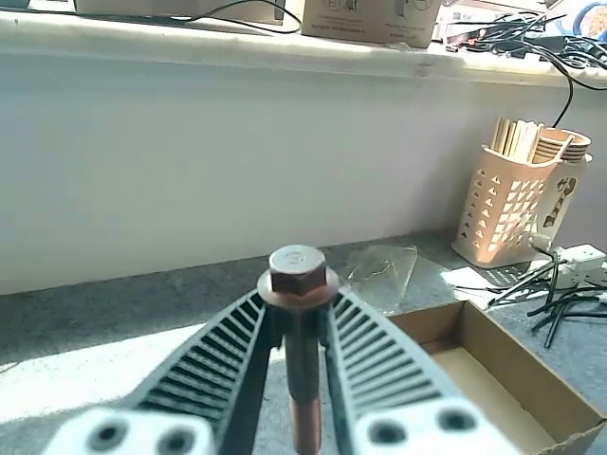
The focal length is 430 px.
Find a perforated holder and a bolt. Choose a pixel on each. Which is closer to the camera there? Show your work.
Perforated holder: pixel (513, 196), depth ≈ 55.1 cm
Bolt: pixel (298, 267), depth ≈ 10.6 cm
Comparison: 10.6 < 55.1
Closer: bolt
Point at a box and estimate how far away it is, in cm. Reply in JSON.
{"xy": [384, 21], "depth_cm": 51.2}
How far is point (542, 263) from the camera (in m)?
0.580
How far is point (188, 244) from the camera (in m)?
0.505
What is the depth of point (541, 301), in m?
0.540
